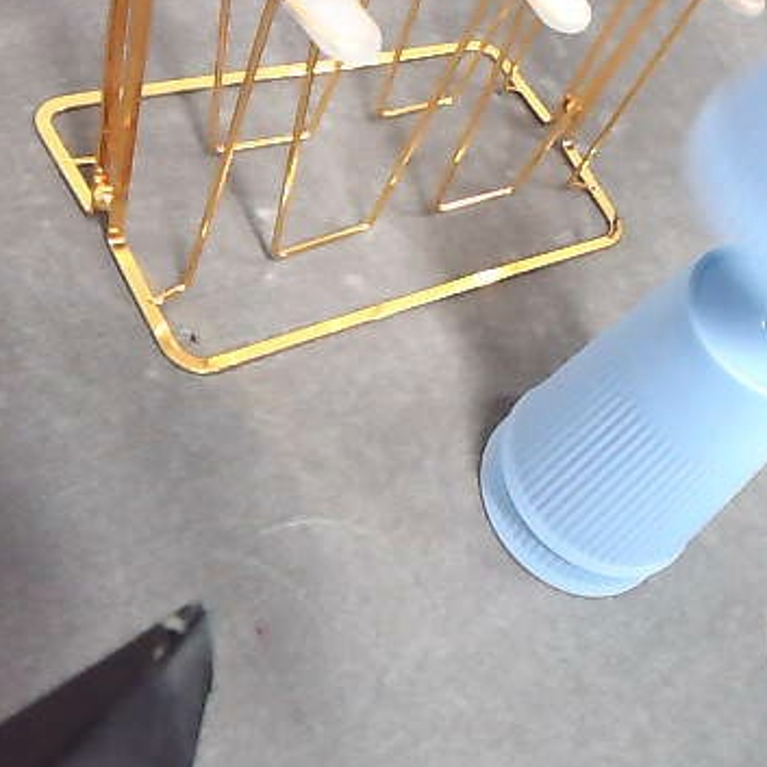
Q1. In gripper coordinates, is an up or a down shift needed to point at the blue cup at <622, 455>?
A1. down

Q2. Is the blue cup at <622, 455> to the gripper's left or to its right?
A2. right

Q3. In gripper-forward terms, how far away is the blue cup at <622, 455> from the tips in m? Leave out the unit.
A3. 0.182

